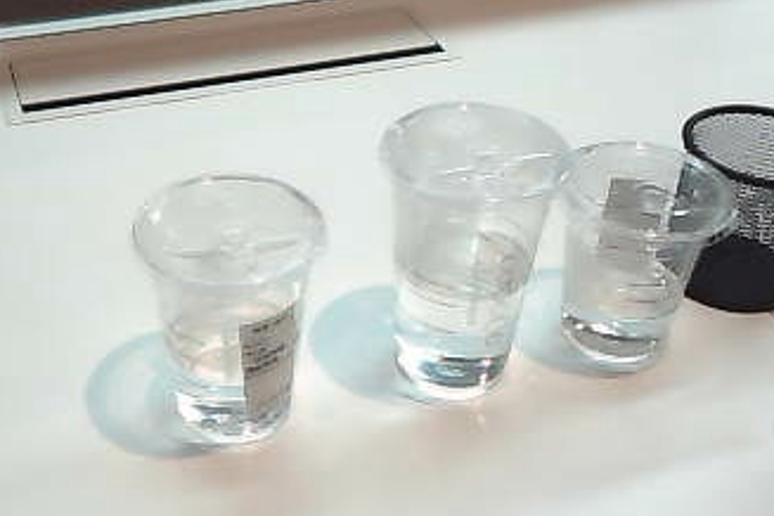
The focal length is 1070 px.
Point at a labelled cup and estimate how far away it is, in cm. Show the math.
Location: (228, 242)
Opposite edges: (228, 176), (228, 443)
Size in pixels = 443 − 176 = 267 px
Real size ≈ 14.3 cm
Depth = focal length × real size ÷ size in pixels = 1070 × 14.3 ÷ 267 = 57.3 cm
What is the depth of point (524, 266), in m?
0.548
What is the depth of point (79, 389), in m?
0.611
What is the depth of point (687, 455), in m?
0.571
